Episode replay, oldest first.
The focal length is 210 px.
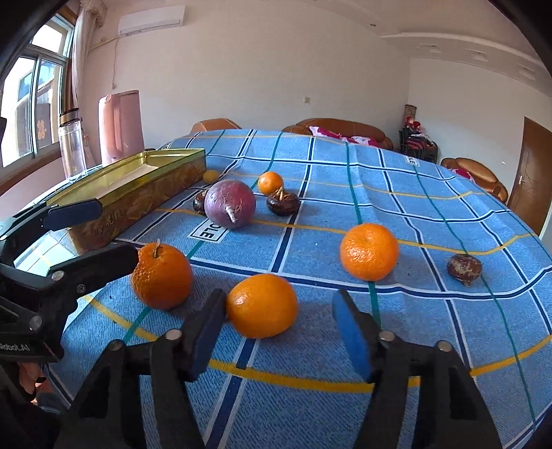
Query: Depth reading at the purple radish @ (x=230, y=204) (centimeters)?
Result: 19.0 cm
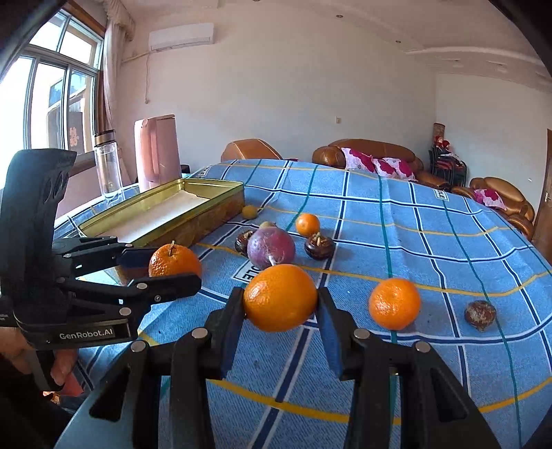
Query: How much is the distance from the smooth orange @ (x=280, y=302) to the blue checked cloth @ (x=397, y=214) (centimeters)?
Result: 36.1 cm
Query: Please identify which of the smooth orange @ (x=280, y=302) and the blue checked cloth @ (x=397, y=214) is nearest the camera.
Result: the smooth orange
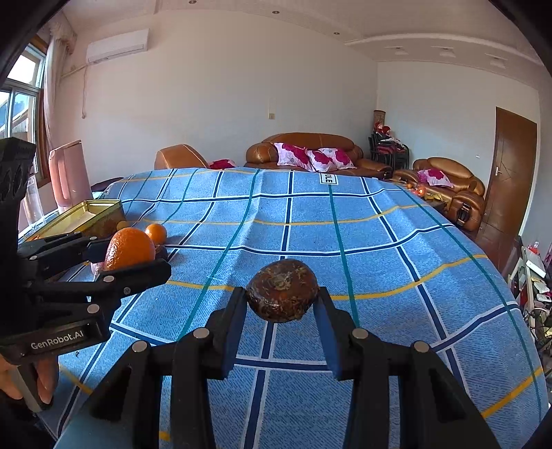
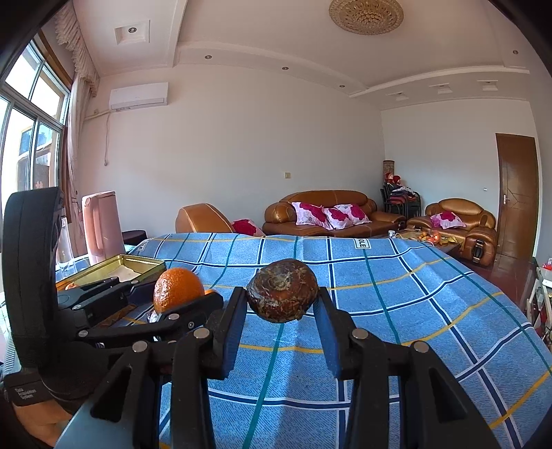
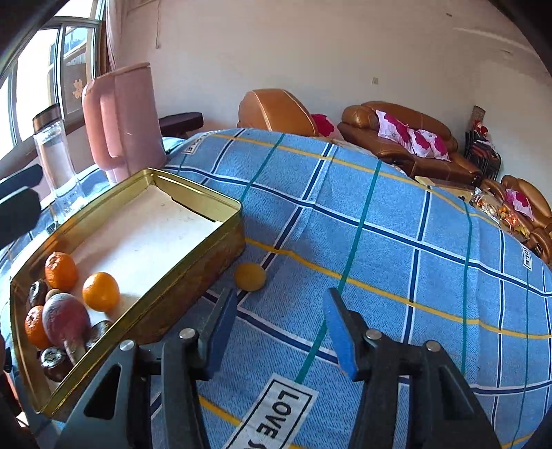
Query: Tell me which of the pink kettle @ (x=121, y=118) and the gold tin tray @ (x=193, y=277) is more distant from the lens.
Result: the pink kettle
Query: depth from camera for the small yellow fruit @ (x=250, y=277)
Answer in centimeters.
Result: 18.1 cm
